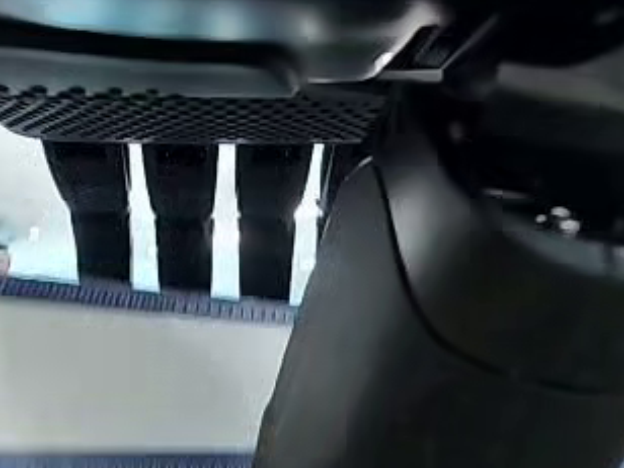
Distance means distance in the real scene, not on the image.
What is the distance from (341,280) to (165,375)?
0.156ft

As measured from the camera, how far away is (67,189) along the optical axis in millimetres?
130

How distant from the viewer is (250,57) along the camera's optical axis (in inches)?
2.52

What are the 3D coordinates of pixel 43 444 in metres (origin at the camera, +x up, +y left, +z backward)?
(-0.032, 0.041, -0.089)

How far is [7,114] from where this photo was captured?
0.088 metres

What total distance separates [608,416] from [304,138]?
0.060 meters

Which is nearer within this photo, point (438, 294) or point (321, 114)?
point (438, 294)

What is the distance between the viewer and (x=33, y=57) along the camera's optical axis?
6.2 centimetres

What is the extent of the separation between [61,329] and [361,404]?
5.4 centimetres

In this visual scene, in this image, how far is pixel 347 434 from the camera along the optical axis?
2.83 inches

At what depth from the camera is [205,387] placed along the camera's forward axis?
107mm

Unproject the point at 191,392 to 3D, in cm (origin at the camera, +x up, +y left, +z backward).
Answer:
(-2.8, 2.1, -10.6)

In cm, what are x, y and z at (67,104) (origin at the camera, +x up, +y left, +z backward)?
(1.9, 3.6, -8.8)

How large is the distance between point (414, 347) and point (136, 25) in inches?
1.68

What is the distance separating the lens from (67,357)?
9.6 centimetres

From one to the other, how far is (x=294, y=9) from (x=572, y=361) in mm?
42

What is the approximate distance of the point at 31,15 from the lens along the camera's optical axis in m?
0.057

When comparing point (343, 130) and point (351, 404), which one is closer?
point (351, 404)

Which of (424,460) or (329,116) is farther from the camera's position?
(329,116)

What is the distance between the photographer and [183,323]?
0.109 meters
